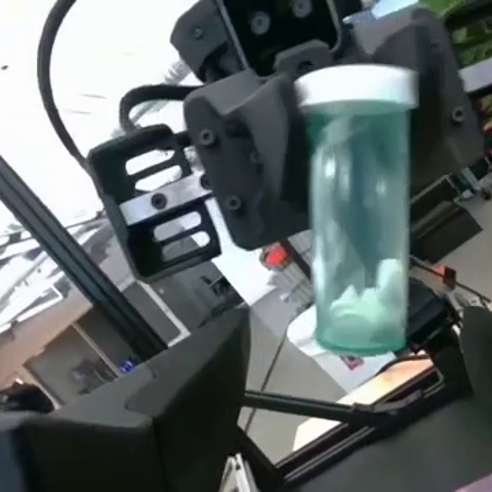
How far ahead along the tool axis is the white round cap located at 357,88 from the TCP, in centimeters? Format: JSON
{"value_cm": 0.6}
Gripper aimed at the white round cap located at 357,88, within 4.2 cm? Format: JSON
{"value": false}
